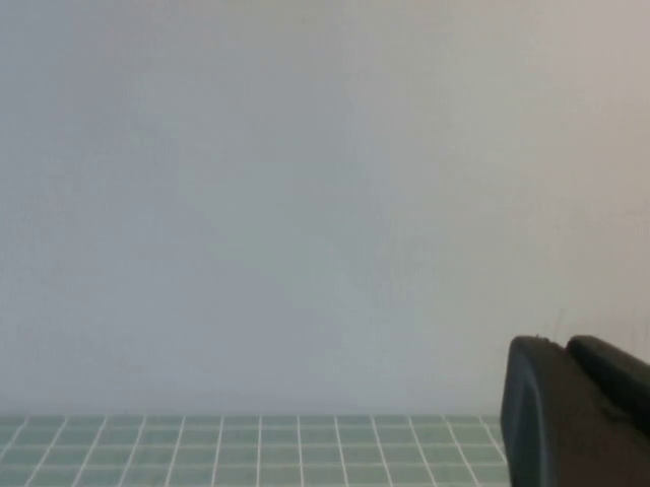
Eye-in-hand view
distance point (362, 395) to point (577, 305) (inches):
11
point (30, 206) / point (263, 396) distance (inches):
13
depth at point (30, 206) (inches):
26
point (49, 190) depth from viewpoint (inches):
26
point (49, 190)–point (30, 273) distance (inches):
4
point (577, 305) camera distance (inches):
30
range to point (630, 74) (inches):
27
